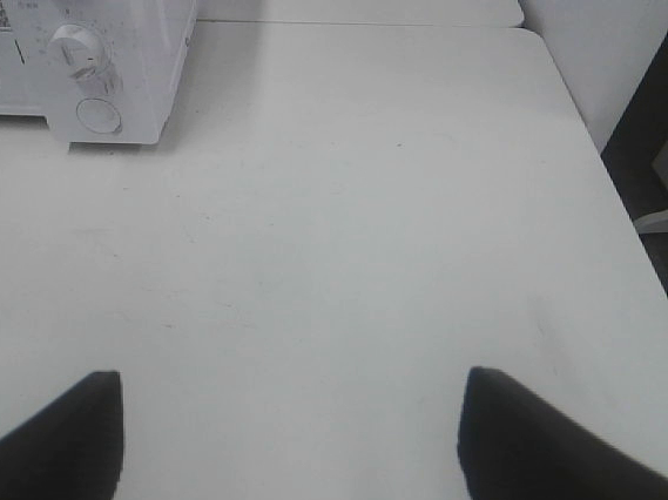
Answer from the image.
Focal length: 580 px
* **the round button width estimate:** 37 mm
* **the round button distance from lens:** 499 mm
